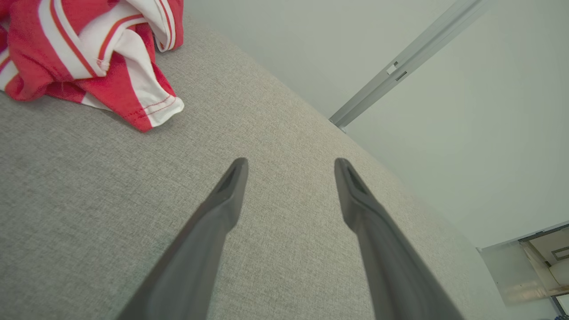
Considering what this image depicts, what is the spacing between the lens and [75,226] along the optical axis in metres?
0.119

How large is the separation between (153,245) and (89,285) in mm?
36

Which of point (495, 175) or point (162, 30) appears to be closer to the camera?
point (162, 30)

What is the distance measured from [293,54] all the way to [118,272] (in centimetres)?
61.2

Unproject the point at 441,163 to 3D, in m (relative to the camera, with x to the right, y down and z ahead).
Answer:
(0.555, 0.039, 0.762)

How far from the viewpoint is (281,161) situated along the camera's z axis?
0.810 ft

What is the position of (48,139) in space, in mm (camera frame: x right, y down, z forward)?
(-151, -8, 132)

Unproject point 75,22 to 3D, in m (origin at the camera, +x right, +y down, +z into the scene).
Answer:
(-0.139, -0.087, 0.137)

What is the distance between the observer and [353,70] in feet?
2.015

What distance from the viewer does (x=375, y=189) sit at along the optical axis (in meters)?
0.345

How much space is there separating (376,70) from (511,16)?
31.2cm

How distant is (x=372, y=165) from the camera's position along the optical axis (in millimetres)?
392

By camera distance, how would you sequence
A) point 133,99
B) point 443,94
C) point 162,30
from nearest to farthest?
point 133,99, point 162,30, point 443,94

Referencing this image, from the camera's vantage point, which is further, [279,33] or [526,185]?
[526,185]

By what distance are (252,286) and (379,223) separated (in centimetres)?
12.5

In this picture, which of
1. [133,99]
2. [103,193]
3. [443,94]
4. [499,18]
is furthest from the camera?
[443,94]

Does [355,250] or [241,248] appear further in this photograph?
[355,250]

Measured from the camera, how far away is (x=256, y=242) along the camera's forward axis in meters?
0.177

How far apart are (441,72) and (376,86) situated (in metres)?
0.170

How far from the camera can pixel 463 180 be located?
2.580 feet

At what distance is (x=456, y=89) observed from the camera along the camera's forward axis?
0.599 meters

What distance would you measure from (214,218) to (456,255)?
1.657 feet

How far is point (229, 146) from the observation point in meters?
0.214
